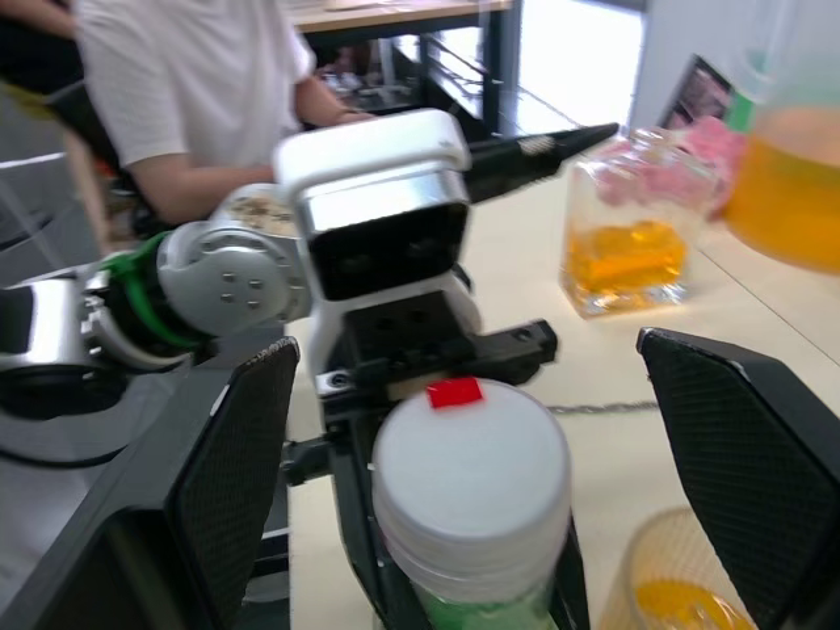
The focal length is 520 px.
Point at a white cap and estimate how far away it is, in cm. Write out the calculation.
Position in the image: (470, 478)
Opposite edges: (471, 403), (471, 601)
Apparent size = 601 - 403 = 198 px
Actual size ~ 3.5 cm
Depth = focal length * actual size / apparent size = 520 * 3.5 / 198 = 9.2 cm
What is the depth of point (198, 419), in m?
0.068
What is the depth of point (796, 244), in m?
0.460
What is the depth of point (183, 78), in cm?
85.2
